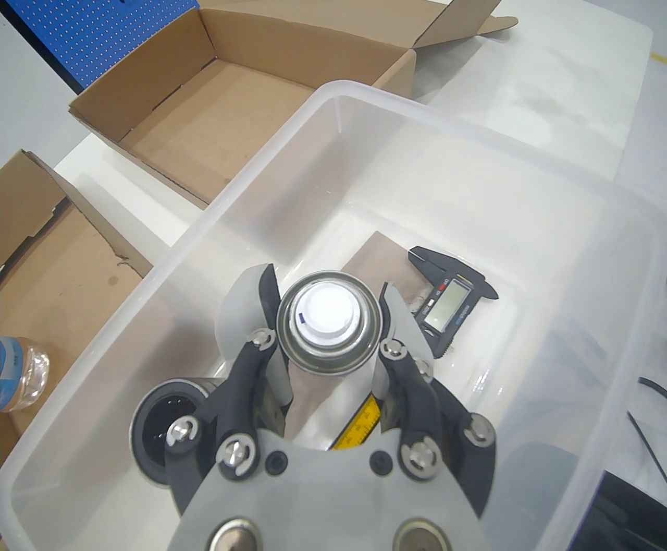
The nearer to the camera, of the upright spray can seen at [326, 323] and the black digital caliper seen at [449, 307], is the upright spray can.
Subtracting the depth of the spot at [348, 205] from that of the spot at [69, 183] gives 54 millimeters.
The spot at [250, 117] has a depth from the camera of 295 millimeters.
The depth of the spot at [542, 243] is 152 millimeters.
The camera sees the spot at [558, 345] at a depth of 171 millimeters.
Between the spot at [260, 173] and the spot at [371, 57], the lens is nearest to the spot at [260, 173].
